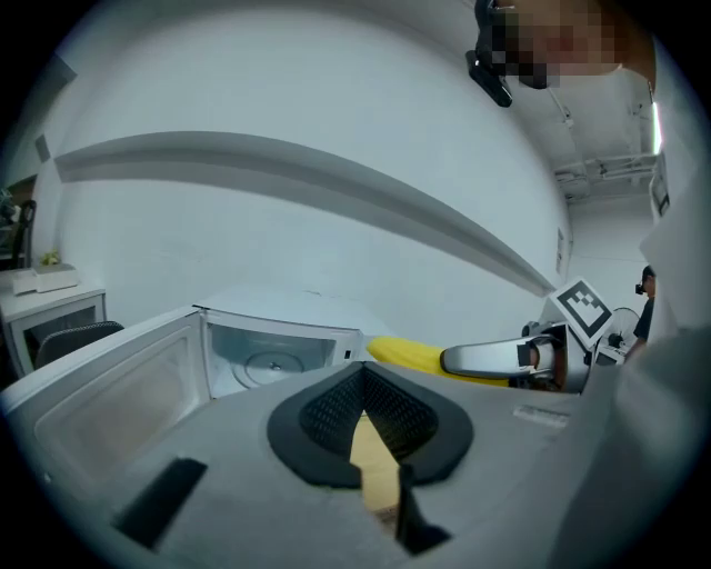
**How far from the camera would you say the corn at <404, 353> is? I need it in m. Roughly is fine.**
~0.17 metres

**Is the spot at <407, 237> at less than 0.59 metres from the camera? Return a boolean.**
false

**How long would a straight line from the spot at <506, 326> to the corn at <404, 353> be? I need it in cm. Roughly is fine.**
~171 centimetres

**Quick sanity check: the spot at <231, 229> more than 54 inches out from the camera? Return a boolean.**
false

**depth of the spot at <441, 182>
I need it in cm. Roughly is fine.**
~62 centimetres

